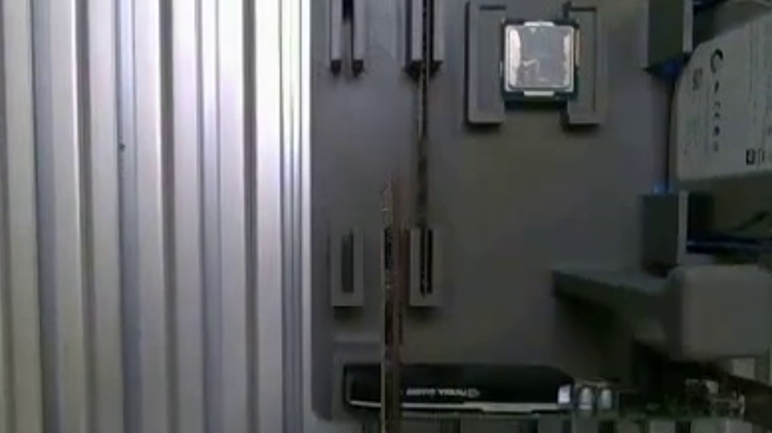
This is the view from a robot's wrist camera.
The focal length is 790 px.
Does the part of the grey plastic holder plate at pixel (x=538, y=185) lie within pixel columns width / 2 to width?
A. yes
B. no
A
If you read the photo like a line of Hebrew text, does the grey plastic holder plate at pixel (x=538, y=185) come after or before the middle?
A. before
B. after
A
